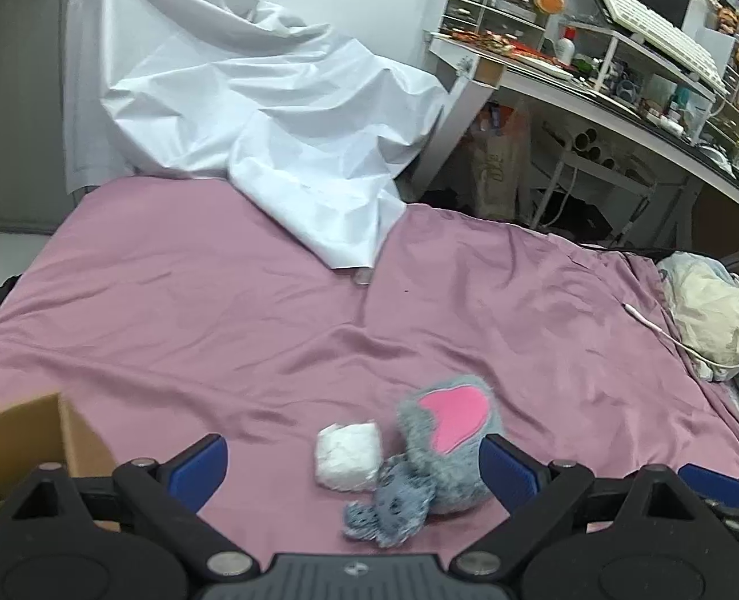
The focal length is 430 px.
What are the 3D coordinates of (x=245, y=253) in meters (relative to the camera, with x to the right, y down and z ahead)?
(-0.131, -0.051, 0.439)

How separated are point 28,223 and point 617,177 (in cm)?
173.9

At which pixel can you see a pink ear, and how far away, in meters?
(445, 442), 0.235 meters

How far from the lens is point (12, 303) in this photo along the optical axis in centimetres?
32.0

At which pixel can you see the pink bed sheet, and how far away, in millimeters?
[223,322], 361 millimeters

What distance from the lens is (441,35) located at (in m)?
0.679

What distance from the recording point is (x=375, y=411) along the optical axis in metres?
0.320

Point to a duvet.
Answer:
(731,322)

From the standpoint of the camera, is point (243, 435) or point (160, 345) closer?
point (243, 435)

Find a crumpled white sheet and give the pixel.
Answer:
(268, 111)

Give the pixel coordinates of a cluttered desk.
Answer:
(617, 100)

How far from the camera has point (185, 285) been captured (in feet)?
1.268

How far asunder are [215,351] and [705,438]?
1.730ft

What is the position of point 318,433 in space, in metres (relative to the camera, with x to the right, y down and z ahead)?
(-0.034, 0.091, 0.279)

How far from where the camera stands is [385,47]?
842mm

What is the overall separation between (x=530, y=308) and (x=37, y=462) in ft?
1.574

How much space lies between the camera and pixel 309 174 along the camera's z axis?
0.595 metres

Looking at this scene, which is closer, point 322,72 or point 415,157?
point 322,72

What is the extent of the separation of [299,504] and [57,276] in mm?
342

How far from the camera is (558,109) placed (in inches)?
34.97

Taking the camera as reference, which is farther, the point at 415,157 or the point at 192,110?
the point at 415,157

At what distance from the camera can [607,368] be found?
0.418 meters
